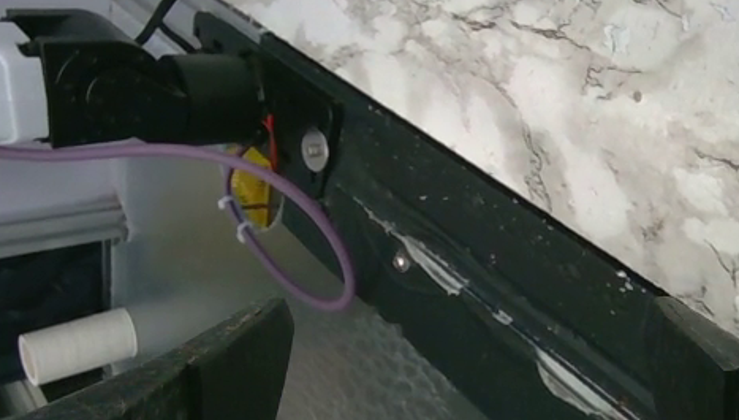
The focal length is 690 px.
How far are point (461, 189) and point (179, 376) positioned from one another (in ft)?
0.916

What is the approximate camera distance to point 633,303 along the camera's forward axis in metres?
0.289

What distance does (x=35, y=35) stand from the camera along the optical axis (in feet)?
1.371

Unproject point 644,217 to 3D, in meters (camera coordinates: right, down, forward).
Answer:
(0.117, 0.003, 0.278)

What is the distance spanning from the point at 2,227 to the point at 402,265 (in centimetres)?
51.5

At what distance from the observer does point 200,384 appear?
0.108 meters

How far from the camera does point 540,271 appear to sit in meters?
0.333

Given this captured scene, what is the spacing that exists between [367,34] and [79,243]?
20.32 inches

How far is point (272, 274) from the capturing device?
548 mm

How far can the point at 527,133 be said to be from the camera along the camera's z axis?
32.4cm

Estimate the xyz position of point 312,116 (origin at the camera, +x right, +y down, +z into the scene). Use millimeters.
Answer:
(-35, -60, 461)

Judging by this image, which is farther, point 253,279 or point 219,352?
point 253,279

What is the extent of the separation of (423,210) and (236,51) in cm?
20.7

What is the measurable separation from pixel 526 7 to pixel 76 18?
0.900 feet

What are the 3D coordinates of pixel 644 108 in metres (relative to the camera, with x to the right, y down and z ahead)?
(0.114, -0.042, 0.270)

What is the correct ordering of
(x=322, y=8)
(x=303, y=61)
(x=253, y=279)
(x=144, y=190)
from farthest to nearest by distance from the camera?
1. (x=144, y=190)
2. (x=253, y=279)
3. (x=303, y=61)
4. (x=322, y=8)

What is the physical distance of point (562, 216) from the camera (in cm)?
31.5

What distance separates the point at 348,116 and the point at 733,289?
0.864 ft

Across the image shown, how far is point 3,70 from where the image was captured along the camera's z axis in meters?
0.394

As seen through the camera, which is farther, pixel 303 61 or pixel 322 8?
pixel 303 61

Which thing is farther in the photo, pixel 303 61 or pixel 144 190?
pixel 144 190

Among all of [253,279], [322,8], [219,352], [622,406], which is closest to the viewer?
[219,352]

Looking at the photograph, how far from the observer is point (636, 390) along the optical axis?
11.62 inches
